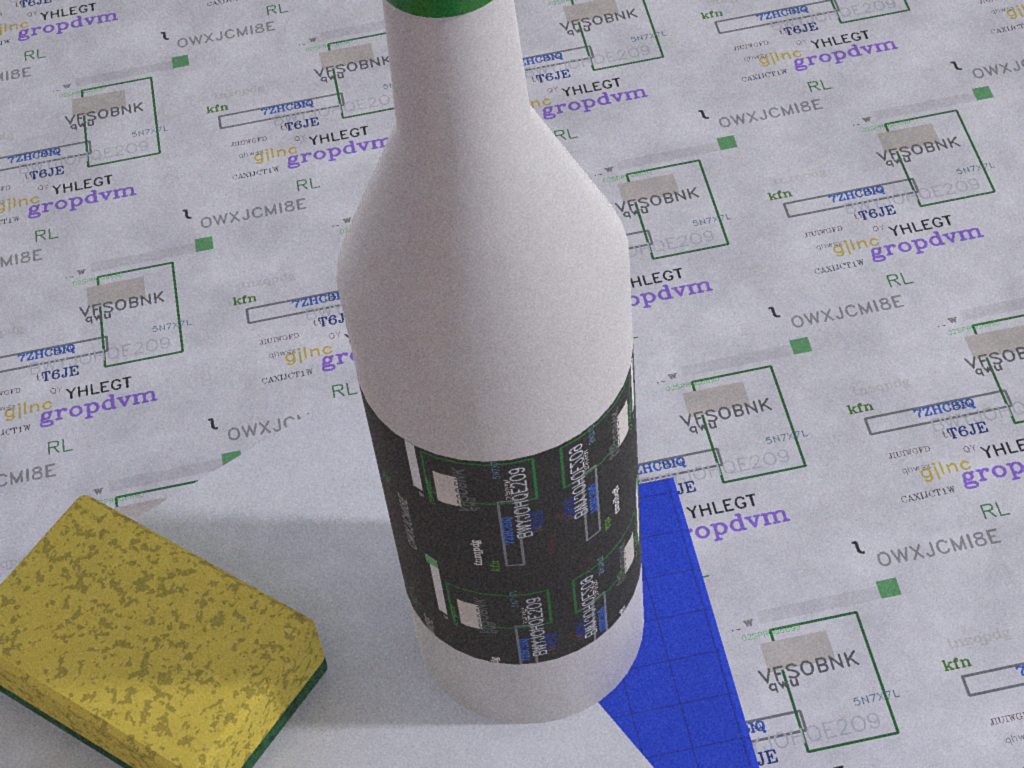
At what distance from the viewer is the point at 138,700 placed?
2.005 feet

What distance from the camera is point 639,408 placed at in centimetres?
150.5

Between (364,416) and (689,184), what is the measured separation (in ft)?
1.142

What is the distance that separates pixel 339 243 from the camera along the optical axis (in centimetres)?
162.8

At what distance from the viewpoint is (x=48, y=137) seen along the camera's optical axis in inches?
68.05

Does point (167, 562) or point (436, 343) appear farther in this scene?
point (167, 562)

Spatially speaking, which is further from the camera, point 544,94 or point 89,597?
point 544,94

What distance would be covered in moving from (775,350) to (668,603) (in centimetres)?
89.4

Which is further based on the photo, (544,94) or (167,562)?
(544,94)

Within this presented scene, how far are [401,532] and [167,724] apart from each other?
10.4 centimetres

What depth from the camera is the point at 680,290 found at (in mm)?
1572

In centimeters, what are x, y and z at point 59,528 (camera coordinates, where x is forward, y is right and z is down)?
(65.2, -15.1, 4.8)

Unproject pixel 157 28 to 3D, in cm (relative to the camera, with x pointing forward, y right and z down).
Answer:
(180.3, -32.7, -32.8)

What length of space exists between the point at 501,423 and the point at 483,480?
2.6 centimetres

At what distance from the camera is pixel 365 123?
1710 millimetres

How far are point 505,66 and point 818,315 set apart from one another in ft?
3.728

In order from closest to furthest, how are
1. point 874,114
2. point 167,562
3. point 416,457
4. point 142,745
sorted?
point 416,457, point 142,745, point 167,562, point 874,114

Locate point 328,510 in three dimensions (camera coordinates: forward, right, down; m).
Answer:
(0.685, -0.064, 0.044)

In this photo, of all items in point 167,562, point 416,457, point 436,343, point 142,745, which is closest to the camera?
point 436,343

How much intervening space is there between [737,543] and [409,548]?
2.883 ft

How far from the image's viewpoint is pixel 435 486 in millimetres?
527

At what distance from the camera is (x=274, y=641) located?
0.620m

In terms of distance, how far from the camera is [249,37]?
178.6cm
